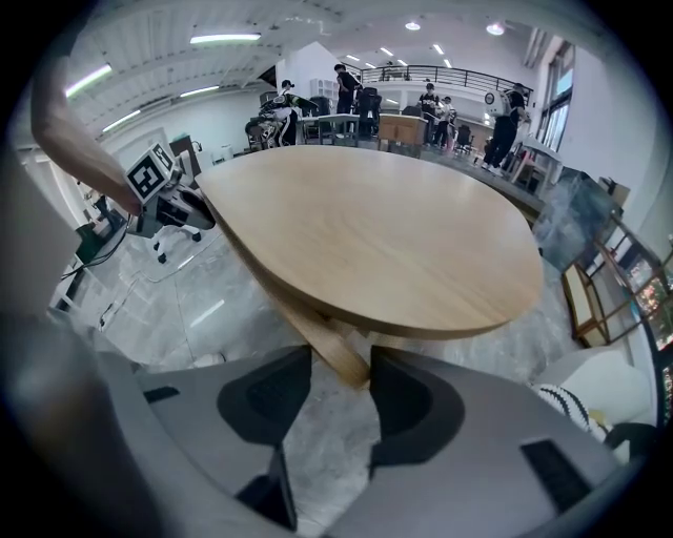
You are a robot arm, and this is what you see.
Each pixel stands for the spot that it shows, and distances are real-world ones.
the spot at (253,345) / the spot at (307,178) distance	20.6 inches
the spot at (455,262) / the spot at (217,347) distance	27.2 inches
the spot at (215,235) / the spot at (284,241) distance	46.1 inches
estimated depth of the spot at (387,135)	72.2 inches
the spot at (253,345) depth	18.5 inches
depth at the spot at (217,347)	17.9 inches
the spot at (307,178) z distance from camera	8.8 inches
